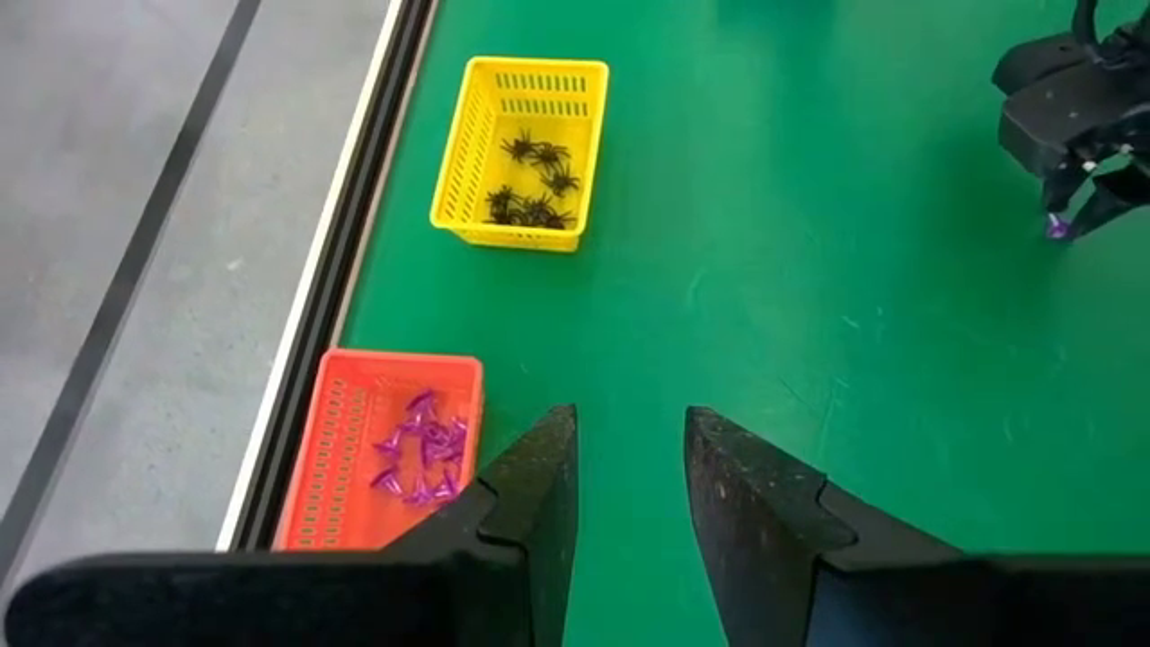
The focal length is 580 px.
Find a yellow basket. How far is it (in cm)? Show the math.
Position in the image: (536, 96)
Edge pixels: (447, 139), (595, 161)
Apparent span = sqrt((595 - 447)^2 + (161 - 139)^2) = 150 px
Physical span ≈ 12.1 cm
Depth = focal length * physical span / apparent span = 580 * 12.1 / 150 = 46.8 cm
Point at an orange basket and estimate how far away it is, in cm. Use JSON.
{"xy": [345, 514], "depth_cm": 40.8}
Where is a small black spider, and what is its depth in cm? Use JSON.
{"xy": [548, 153], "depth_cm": 48.9}
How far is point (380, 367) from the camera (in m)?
0.402
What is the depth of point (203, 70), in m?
1.682
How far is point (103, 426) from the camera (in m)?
1.355
